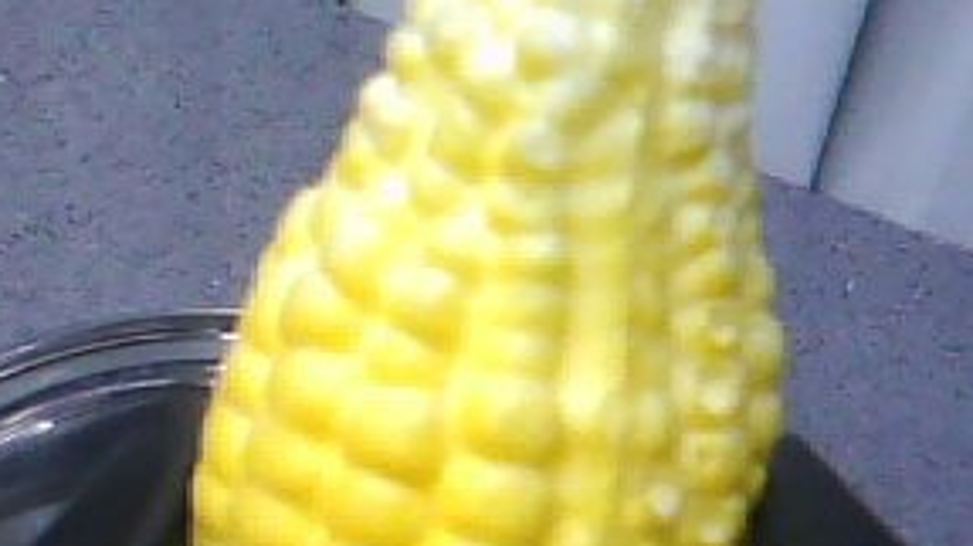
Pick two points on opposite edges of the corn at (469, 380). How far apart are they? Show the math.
True span ≈ 3.3 cm
Opposite edges: (228, 363), (776, 402)
Span in the image = √((776 - 228)² + (402 - 363)²) = 549 px
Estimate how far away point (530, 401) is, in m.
0.090
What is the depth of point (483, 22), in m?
0.097
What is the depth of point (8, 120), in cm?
75.0
